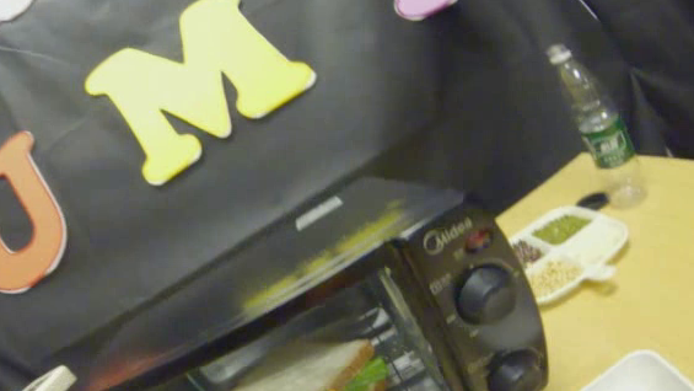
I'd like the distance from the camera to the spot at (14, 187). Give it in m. 0.567 meters
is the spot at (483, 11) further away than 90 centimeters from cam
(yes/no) no
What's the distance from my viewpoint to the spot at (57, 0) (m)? 0.583 meters
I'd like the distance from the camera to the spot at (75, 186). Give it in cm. 59.3 centimeters
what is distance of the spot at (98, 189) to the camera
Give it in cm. 60.0 centimeters
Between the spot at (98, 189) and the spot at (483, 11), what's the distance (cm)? 85.1 centimeters
